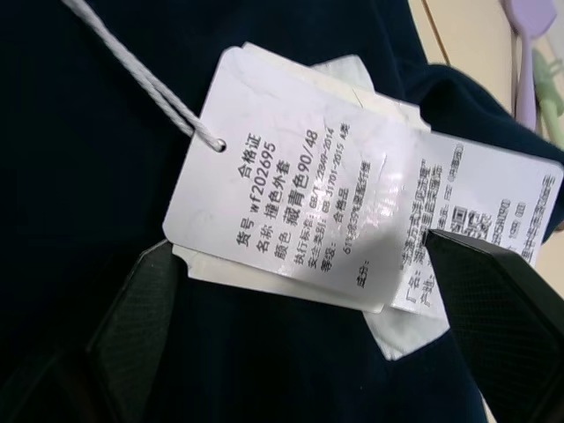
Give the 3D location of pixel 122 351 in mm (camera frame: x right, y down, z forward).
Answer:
(-28, 26, 63)

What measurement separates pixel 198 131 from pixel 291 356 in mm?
67

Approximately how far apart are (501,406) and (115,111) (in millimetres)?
108

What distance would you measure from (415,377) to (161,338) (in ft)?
0.285

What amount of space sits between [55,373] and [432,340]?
113 millimetres

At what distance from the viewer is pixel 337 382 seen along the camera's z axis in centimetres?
10.2

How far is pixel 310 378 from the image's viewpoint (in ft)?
0.323

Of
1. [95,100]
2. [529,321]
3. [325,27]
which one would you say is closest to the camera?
[529,321]

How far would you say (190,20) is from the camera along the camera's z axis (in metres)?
0.097

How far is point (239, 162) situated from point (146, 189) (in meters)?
0.025

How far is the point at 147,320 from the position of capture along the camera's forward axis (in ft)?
0.238

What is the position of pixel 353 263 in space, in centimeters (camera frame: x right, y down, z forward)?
(2.3, 1.6, 10.3)

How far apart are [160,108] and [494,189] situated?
4.18 inches

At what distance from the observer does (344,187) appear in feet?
0.332

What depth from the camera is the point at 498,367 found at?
6.9cm

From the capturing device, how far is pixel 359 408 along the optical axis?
0.105 metres

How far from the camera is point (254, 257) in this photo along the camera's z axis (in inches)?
3.58

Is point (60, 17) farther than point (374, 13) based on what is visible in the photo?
No

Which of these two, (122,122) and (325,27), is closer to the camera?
(122,122)

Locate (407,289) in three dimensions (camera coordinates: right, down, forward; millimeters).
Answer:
(41, 25, 109)

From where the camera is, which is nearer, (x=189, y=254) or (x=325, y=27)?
(x=189, y=254)

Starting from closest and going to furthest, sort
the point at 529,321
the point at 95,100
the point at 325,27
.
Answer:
the point at 529,321 < the point at 95,100 < the point at 325,27

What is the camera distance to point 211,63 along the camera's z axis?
98 millimetres
